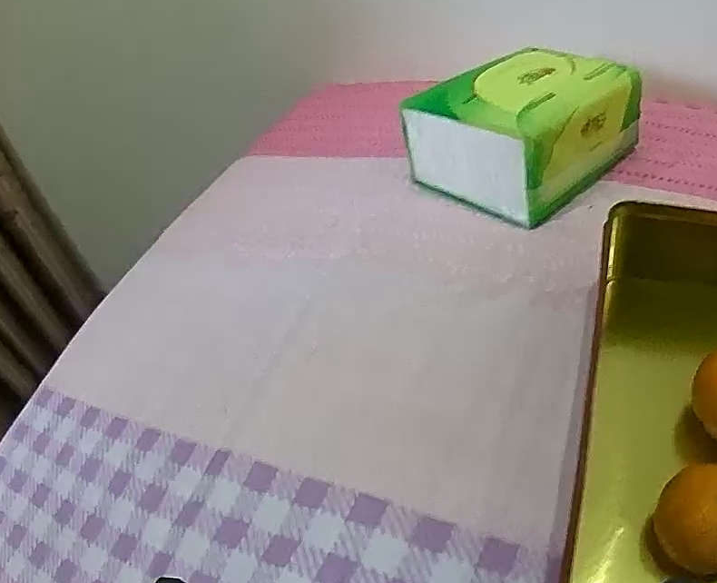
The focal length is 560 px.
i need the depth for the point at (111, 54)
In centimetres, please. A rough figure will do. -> Somewhere near 63 centimetres.
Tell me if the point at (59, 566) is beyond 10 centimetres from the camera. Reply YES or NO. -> YES
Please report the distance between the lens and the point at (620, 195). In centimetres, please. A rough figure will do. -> Around 32 centimetres.
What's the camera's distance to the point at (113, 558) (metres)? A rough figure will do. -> Somewhere near 0.21 metres.
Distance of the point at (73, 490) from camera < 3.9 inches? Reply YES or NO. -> NO
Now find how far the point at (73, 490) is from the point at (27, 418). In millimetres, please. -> Looks like 82 millimetres.
